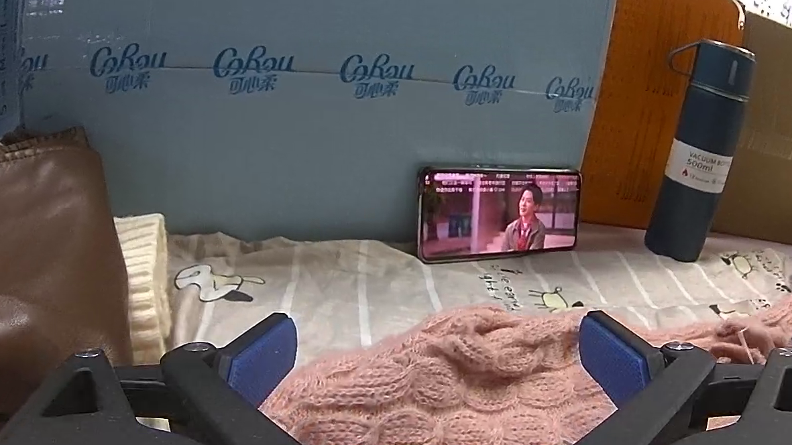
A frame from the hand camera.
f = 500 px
If the dark flask had been mistakenly moved to exactly where the phone is, which way would it need to go back in the image, right or left?

right

Picture a shutter sliding down over the image from the top. Which gets covered first: the dark flask or the phone?

the dark flask

If the orange box at (659, 98) were dragged vertically to the bottom of the photo, would the bottom-left quarter contain it?

no

Reading this photo right to left, which comes first, the dark flask or the phone?

the dark flask

